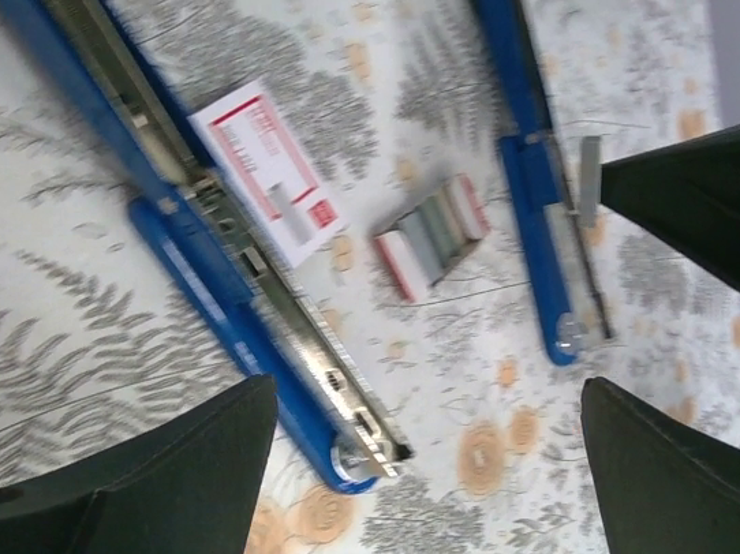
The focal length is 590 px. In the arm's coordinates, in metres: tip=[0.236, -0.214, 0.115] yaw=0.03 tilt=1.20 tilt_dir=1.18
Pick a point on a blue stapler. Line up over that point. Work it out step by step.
Blue stapler: pixel (220, 258)
Spot straight below the gripper: (227, 388)
Error right in the image ≈ -0.018 m
Error up in the image ≈ 0.044 m
Image right, in the arm's axes = (cos(yaw), sin(yaw)) = (cos(0.03), sin(0.03)) = (1.000, 0.030)
Image up, in the arm's axes = (-sin(yaw), cos(yaw)) = (-0.030, 1.000)
Move = error right * image right + error up * image up = -0.018 * (1.000, 0.030) + 0.044 * (-0.030, 1.000) = (-0.019, 0.043) m
New position = tip + move = (0.236, -0.214) + (-0.019, 0.043) = (0.217, -0.171) m
Distance to move = sqrt((-0.019)^2 + 0.043^2) = 0.047 m
Already lined up (within 0.02 m)? 0.047 >= 0.02, so no
